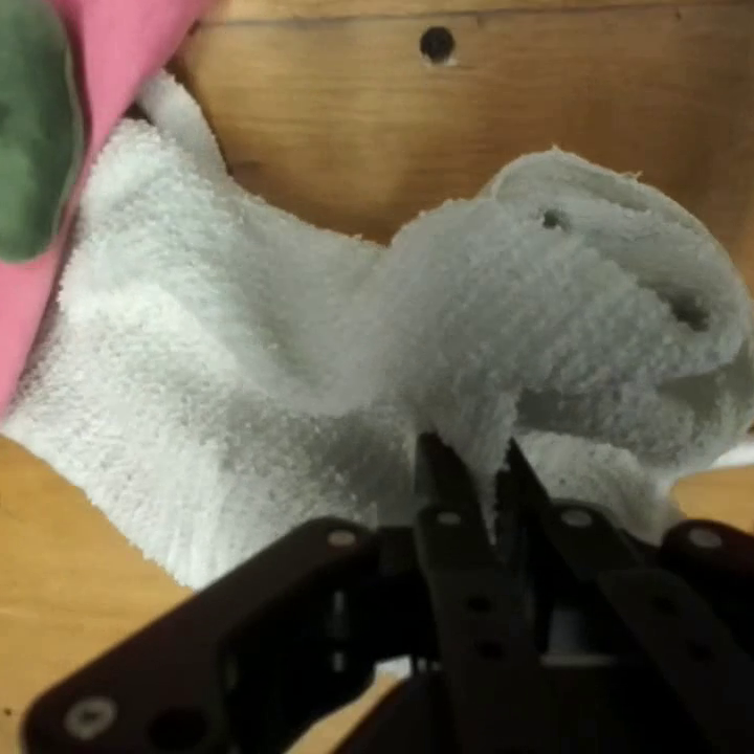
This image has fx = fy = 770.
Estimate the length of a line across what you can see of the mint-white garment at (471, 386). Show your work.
Physical size ~ 17.7 cm
Endpoints: (51, 306), (737, 438)
Size in pixels = sqrt((737 - 51)**2 + (438 - 306)**2) = 699 px
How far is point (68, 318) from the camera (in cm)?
21.6
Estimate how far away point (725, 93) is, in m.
0.209
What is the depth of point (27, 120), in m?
0.191
